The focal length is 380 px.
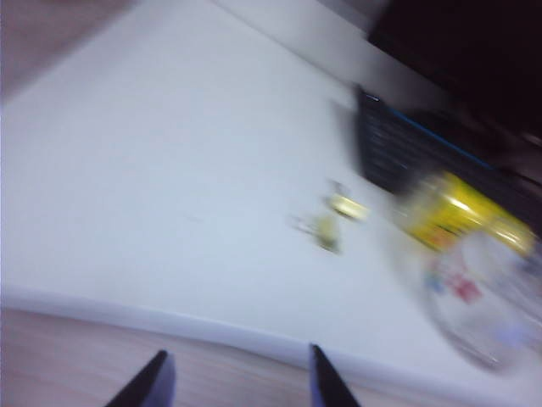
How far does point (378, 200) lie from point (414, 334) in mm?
142

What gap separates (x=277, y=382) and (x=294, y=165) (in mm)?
170

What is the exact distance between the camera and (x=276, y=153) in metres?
0.329

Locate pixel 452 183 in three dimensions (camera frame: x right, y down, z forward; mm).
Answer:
(156, -17, 329)

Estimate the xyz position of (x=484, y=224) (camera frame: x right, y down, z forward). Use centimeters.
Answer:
(17.7, 1.7, 31.6)

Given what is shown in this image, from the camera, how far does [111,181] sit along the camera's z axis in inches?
8.44

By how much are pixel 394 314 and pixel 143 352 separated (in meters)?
0.161

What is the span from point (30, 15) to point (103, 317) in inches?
14.16

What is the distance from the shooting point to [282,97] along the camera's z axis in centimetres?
41.4

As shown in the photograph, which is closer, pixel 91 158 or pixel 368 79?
pixel 91 158

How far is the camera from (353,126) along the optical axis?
466 millimetres

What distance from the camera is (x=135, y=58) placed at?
316 millimetres

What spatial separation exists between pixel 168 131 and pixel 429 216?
224 millimetres

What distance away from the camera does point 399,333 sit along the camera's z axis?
24.8 cm

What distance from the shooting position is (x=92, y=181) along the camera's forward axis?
208mm

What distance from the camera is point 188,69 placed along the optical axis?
350 mm

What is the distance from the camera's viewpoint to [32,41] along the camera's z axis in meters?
0.359

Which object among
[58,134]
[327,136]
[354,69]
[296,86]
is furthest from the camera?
[354,69]

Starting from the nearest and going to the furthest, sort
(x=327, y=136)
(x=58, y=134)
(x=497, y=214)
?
(x=58, y=134) < (x=497, y=214) < (x=327, y=136)

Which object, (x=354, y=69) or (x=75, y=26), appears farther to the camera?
(x=354, y=69)

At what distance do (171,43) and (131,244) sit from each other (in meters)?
0.245

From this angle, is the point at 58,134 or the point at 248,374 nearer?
the point at 58,134

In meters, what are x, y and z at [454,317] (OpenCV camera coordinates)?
(0.126, 0.079, 0.264)
